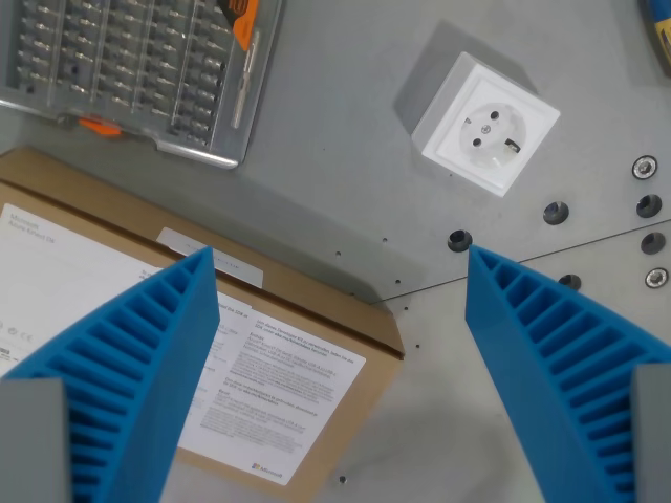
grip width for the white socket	7.1 centimetres
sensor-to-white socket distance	39.4 centimetres
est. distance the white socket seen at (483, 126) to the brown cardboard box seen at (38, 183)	27.8 centimetres
